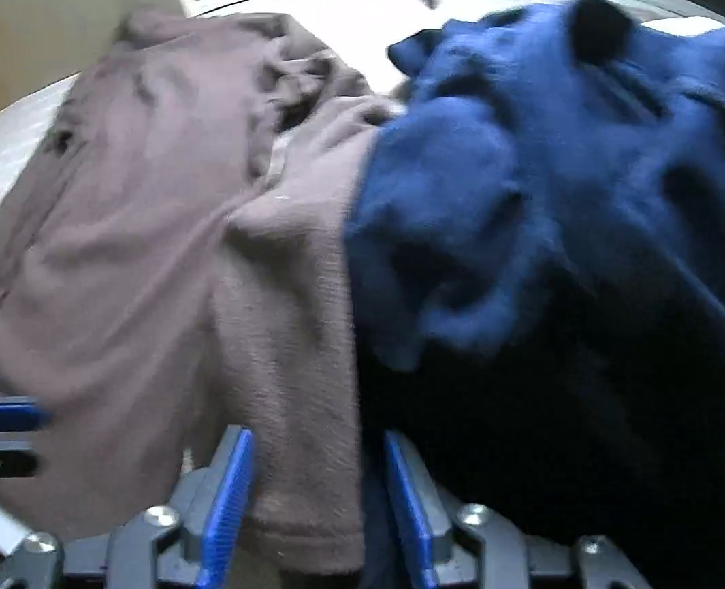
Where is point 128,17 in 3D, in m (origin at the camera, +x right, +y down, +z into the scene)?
(-0.313, -0.406, 0.428)

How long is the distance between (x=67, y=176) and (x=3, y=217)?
108mm

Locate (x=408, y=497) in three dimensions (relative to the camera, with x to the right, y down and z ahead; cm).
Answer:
(1.0, 4.2, 8.0)

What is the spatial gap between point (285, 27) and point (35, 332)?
400mm

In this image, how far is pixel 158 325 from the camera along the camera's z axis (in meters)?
0.26

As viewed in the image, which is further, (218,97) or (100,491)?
(218,97)

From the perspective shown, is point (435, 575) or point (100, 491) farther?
point (100, 491)

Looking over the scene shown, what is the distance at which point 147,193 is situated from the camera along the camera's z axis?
310 mm

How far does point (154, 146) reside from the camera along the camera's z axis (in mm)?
333

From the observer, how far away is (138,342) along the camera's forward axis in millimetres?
252

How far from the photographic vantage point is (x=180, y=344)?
0.25 metres

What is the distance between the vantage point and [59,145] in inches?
14.77

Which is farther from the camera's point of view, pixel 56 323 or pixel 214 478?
pixel 56 323

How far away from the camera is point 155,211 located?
0.987 feet

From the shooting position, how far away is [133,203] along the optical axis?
1.010 feet

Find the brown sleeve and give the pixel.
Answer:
(302, 351)

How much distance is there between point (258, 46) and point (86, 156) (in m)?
0.22

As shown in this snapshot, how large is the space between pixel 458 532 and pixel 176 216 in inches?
11.64
